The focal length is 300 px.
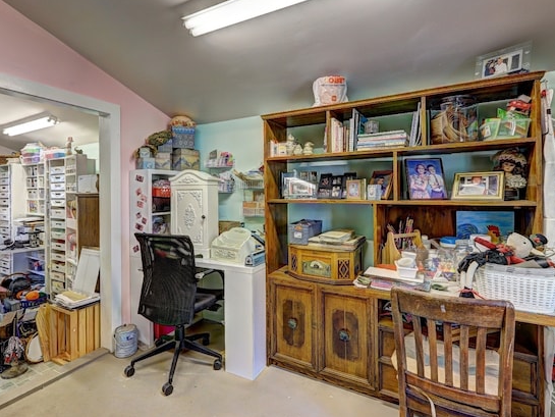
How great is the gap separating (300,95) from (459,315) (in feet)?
6.25

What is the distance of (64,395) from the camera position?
6.40 ft

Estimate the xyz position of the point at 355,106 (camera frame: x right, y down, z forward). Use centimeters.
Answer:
(52, -69, 205)

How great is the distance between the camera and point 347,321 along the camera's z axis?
80.6 inches

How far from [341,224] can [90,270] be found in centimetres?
245

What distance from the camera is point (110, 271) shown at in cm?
251

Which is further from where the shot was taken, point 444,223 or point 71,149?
point 71,149

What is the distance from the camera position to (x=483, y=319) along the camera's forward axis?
3.75 ft

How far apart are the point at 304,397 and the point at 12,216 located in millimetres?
4838

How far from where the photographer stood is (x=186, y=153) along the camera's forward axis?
2975mm

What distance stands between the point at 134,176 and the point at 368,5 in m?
2.19

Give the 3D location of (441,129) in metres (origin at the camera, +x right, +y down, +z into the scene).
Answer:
(0.99, -0.48, 1.88)

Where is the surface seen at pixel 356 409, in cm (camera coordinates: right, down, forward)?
(49, 125, 190)

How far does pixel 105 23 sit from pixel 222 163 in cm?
141

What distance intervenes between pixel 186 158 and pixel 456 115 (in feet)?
7.52

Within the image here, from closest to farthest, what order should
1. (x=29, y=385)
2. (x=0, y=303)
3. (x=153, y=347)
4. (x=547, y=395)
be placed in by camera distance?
1. (x=547, y=395)
2. (x=29, y=385)
3. (x=153, y=347)
4. (x=0, y=303)

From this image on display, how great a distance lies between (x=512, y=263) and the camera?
1548 millimetres

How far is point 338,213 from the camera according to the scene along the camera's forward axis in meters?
2.52

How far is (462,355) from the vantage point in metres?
1.21

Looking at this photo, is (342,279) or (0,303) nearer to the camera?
(342,279)

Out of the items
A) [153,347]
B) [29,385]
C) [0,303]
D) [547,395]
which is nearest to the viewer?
[547,395]

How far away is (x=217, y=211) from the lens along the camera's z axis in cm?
266

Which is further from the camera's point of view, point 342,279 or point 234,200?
point 234,200
